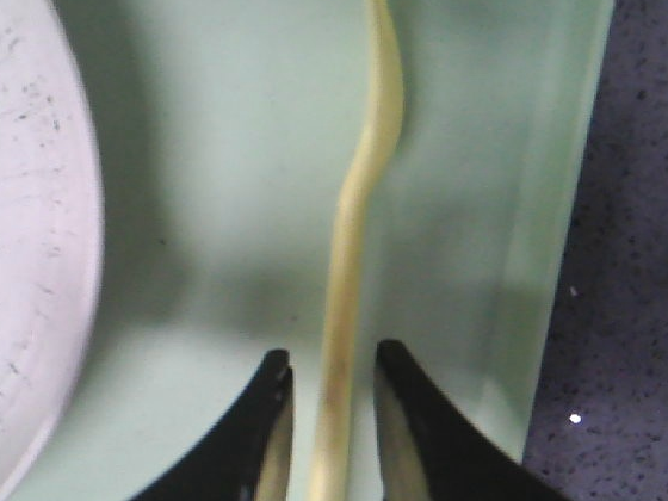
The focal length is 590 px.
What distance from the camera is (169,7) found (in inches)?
5.53

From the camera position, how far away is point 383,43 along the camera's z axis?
14.5cm

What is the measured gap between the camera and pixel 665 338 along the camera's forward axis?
0.164 metres

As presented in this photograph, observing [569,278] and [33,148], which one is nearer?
[33,148]

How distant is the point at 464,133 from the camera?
0.150 meters

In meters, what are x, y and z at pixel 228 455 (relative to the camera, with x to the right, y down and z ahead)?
(-0.014, 0.027, 0.078)

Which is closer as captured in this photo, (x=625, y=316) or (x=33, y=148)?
(x=33, y=148)

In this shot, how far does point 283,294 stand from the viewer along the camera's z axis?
0.508 feet

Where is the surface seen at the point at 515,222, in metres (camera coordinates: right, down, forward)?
(0.047, -0.007, 0.151)

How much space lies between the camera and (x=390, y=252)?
0.507 feet

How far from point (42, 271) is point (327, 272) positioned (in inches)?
2.73

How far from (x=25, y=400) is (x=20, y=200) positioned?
0.047 m

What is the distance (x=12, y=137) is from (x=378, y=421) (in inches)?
4.29

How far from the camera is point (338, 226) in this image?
0.499 ft

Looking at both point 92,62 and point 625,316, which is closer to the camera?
point 92,62

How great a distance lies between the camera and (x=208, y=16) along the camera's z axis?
141 millimetres

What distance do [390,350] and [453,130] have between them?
5.8 cm

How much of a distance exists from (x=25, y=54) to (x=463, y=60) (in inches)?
4.06

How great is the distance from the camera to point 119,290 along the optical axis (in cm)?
15.3

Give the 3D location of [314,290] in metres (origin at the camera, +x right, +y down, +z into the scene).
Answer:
(-0.005, 0.011, 0.155)

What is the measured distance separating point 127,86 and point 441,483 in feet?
0.380
